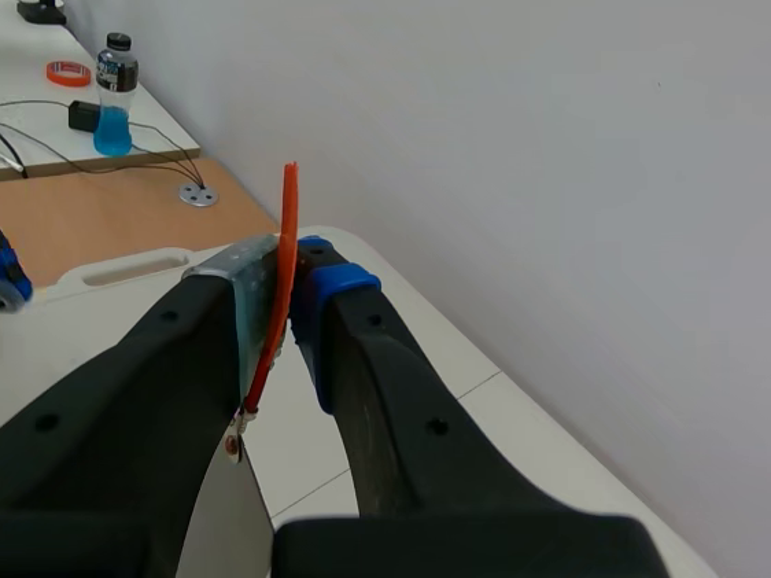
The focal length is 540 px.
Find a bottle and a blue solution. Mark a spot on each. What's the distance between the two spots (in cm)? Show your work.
Bottle: pixel (117, 63), depth ≈ 91.5 cm
Blue solution: pixel (110, 135), depth ≈ 100.5 cm
Gap across the image ≈ 11.6 cm
Depth gap = 100.5 - 91.5 = 9.0 cm
Total distance = sqrt(gap across the image^2 + depth gap^2) = sqrt(11.6^2 + 9.0^2) = 14.7 cm
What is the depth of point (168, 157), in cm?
107.8
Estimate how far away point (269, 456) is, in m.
0.41
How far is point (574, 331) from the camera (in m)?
0.65
